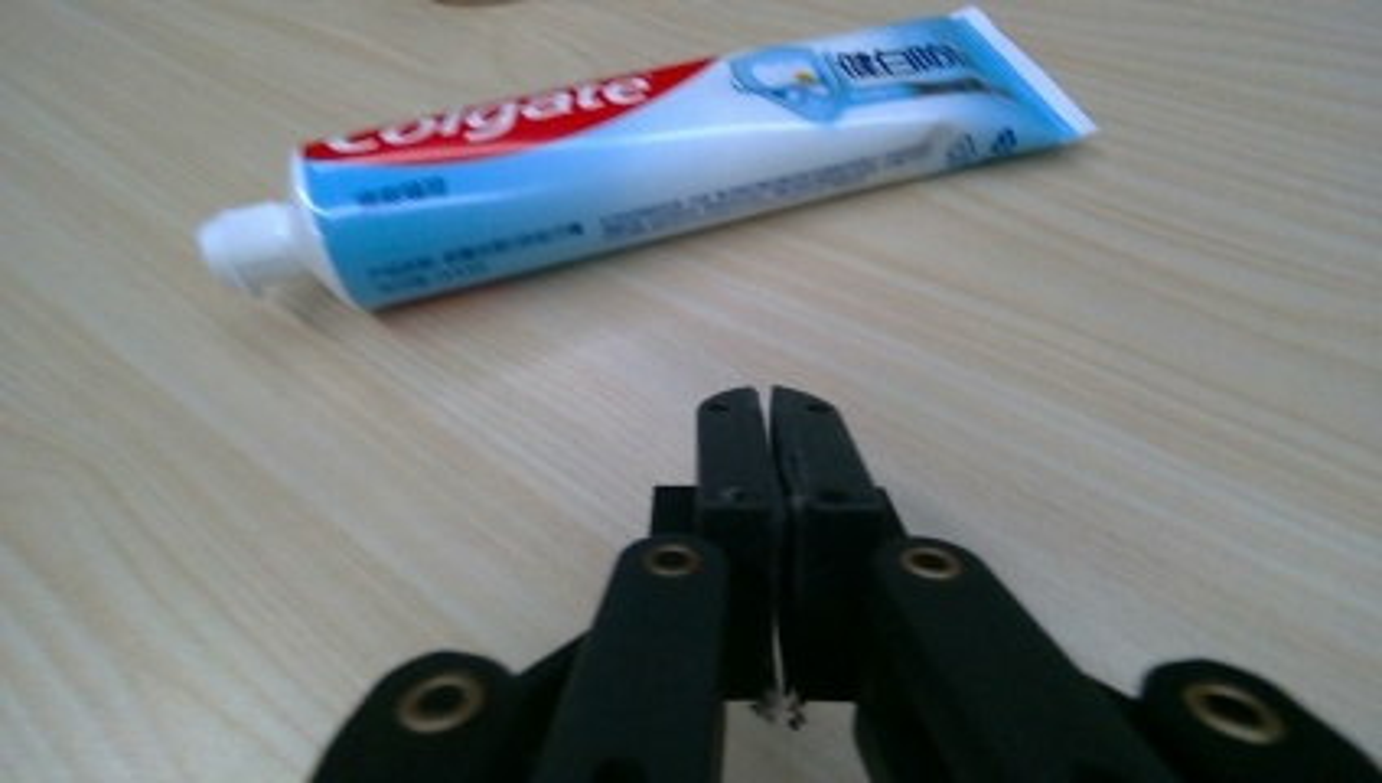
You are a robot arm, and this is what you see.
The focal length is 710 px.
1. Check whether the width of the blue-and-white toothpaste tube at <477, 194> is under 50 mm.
Yes
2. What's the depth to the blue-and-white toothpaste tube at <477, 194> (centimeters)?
The blue-and-white toothpaste tube at <477, 194> sits about 14.8 cm away.
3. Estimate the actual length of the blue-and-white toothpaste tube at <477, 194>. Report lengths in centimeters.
It measures roughly 20.3 cm.
